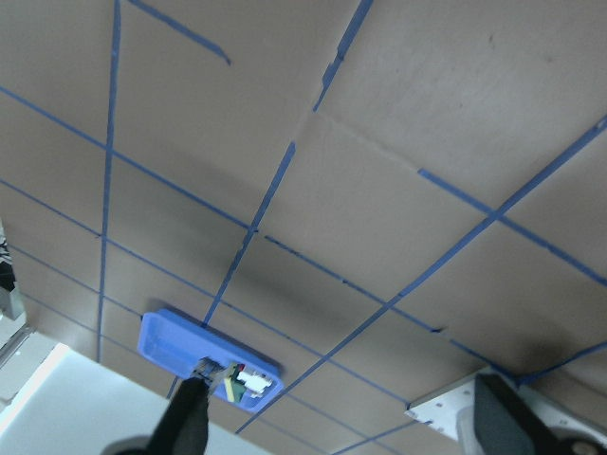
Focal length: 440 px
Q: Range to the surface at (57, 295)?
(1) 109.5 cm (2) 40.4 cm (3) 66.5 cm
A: 1
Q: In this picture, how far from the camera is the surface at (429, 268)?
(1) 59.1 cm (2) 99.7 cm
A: 1
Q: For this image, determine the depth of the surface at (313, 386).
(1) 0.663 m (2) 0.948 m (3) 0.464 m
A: 2
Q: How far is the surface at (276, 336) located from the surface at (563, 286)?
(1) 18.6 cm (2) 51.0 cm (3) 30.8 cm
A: 2
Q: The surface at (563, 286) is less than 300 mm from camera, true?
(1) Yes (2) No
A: 2
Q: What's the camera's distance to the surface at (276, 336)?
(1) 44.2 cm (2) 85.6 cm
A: 2
